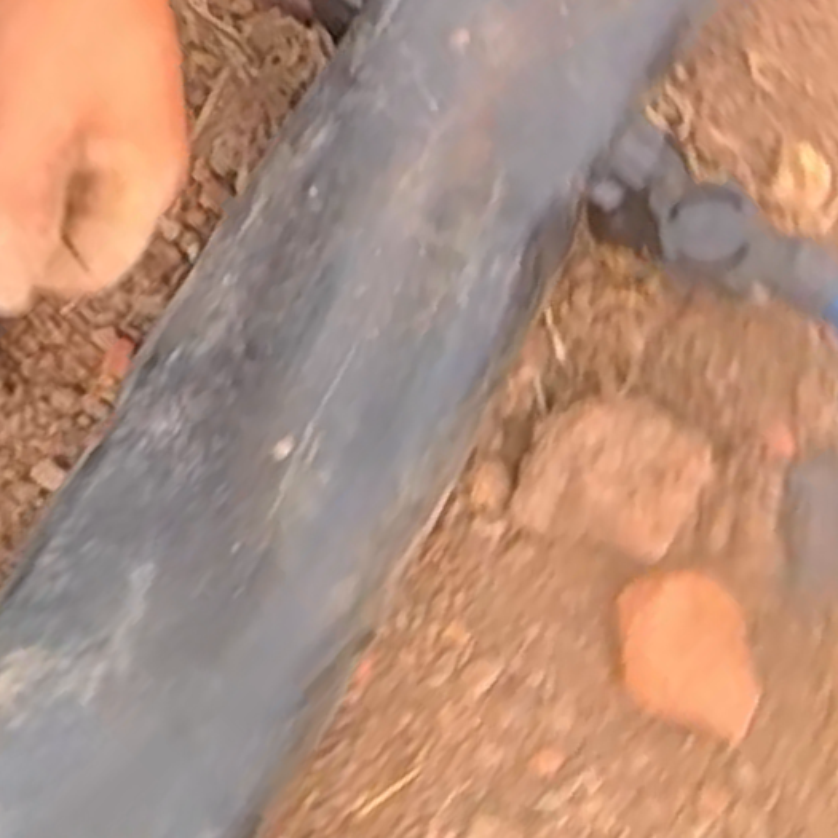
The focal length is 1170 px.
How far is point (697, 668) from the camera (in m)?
0.388
